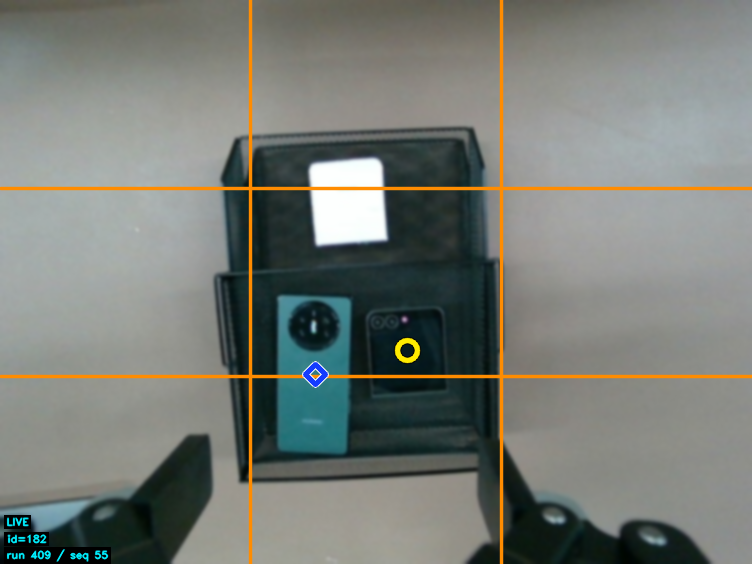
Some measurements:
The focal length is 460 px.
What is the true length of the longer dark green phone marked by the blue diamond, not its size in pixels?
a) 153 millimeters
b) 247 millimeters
a)

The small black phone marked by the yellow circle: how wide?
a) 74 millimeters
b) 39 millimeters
a)

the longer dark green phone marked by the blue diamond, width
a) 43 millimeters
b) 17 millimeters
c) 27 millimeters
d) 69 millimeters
d)

